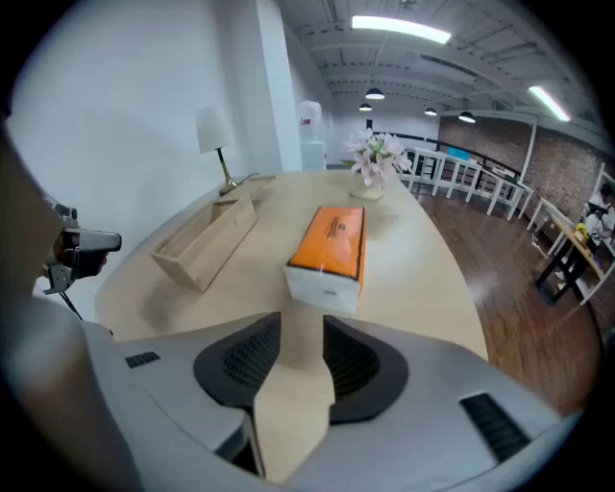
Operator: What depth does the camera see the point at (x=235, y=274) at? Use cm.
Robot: Roughly 25.2cm from the viewpoint.
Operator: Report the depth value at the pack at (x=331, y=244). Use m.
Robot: Estimated at 0.176m.
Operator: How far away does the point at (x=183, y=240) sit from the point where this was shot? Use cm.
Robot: Maybe 27.1cm.
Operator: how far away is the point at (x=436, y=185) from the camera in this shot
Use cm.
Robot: Close to 203.9cm.
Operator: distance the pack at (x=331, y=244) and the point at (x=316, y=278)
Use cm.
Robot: Looks like 4.6cm.
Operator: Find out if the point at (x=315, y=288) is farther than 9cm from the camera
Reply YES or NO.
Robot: YES
